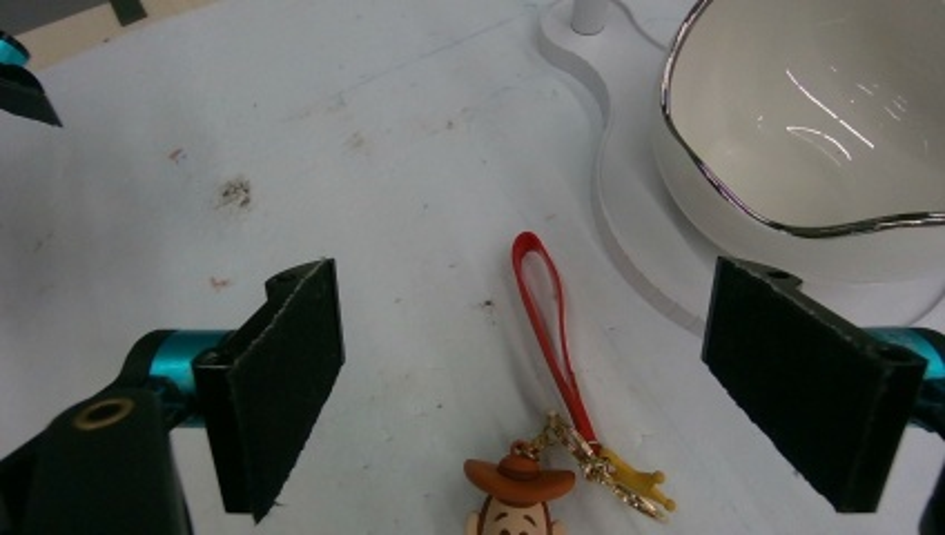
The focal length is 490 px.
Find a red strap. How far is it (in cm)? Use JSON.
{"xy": [527, 244], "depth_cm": 23.4}
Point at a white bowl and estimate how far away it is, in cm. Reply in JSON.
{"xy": [799, 132], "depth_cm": 23.2}
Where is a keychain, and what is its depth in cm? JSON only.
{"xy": [520, 484], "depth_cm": 16.8}
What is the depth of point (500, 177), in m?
0.264
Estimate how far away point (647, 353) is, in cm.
21.5
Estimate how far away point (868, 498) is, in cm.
6.9
